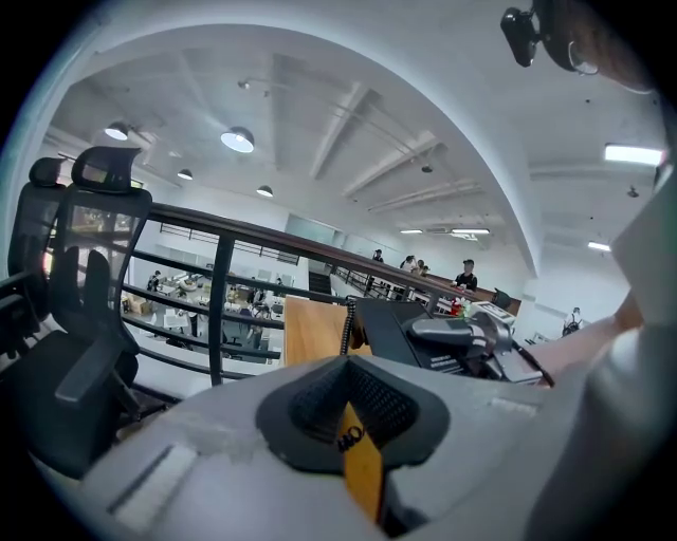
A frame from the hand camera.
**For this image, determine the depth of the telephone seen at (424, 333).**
Roughly 0.18 metres

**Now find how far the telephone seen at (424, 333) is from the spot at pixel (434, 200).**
Roughly 4.86 metres

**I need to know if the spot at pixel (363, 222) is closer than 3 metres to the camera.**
No

